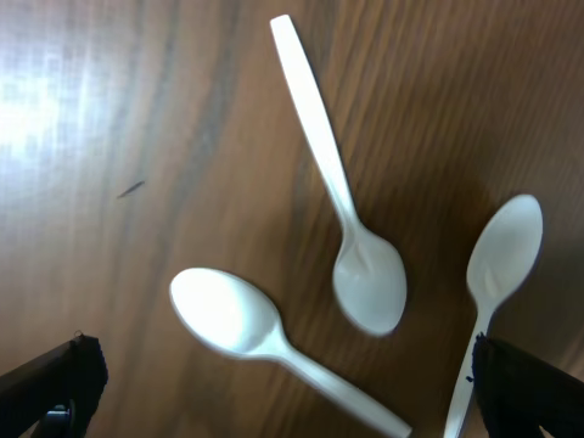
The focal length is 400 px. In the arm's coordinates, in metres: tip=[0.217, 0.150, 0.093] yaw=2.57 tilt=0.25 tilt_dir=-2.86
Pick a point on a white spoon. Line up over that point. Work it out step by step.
White spoon: at (504, 256)
Where the gripper would land: (247, 232)
Offset right in the picture ≈ 0.139 m
Offset up in the picture ≈ -0.018 m
Picture right, in the arm's axes = (cos(yaw), sin(yaw)) = (cos(2.57), sin(2.57)) = (-0.841, 0.541)
Picture up, in the arm's axes = (-sin(yaw), cos(yaw)) = (-0.541, -0.841)
Move = offset right × picture right + offset up × picture up = 0.139 × (-0.841, 0.541) + (-0.018) × (-0.541, -0.841) = (-0.107, 0.090) m
New position = tip + move = (0.217, 0.150) + (-0.107, 0.090) = (0.110, 0.240) m
Distance to move = √((-0.107)² + 0.090²) = 0.140 m
Lined up before the move (within 0.02 m)? 0.140 ≥ 0.02, so no
